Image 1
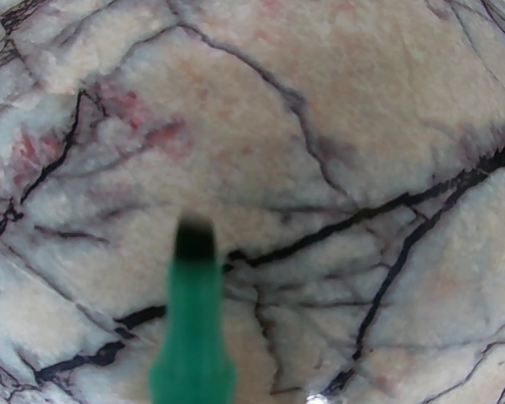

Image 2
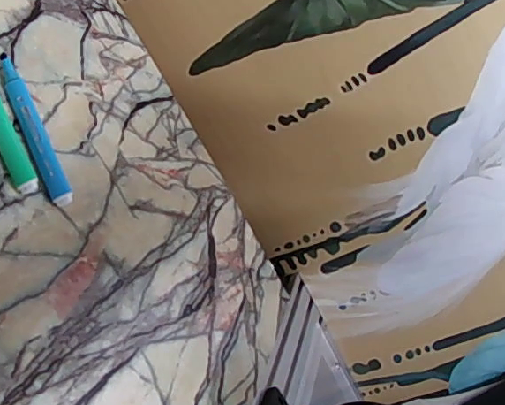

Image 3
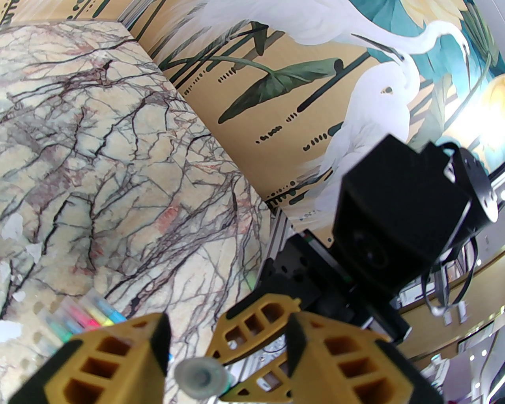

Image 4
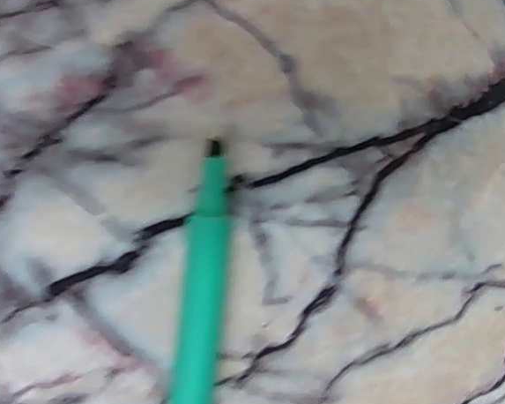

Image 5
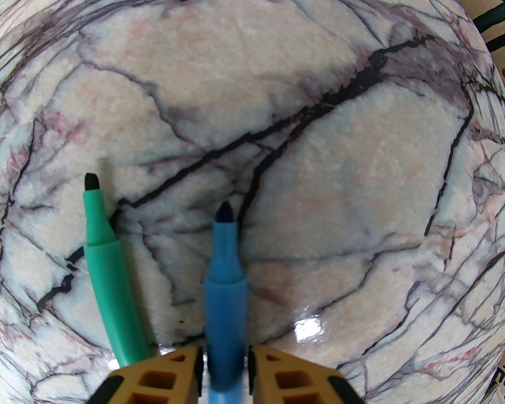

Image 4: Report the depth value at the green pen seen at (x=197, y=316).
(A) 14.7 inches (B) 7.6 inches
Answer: B
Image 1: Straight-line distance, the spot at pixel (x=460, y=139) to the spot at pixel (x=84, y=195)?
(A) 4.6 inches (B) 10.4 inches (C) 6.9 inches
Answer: A
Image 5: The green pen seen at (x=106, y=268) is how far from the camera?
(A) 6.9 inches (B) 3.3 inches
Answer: B
